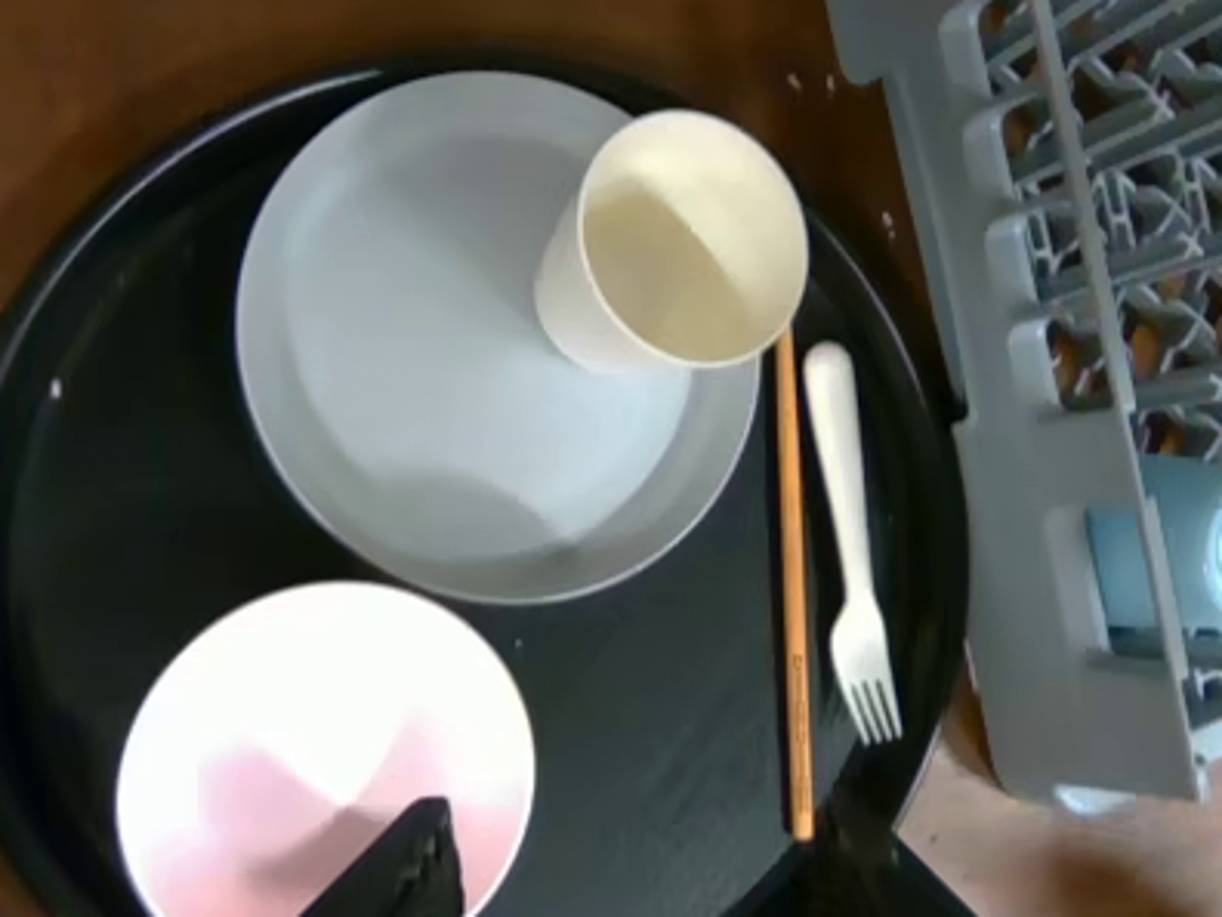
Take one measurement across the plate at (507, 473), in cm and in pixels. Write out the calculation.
Physical span ~ 18.6 cm
Edges: (356, 106), (604, 586)
Span in the image = sqrt((604 - 356)**2 + (586 - 106)**2) = 540 px
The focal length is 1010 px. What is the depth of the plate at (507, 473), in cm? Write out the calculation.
Depth = focal length * physical span / span in the image = 1010 * 18.6 / 540 = 34.8 cm
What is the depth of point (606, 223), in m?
0.347
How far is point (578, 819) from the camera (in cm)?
37.0
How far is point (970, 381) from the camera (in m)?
0.399
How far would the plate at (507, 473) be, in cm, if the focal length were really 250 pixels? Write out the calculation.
Depth = focal length * physical span / span in the image = 250 * 18.6 / 540 = 8.6 cm
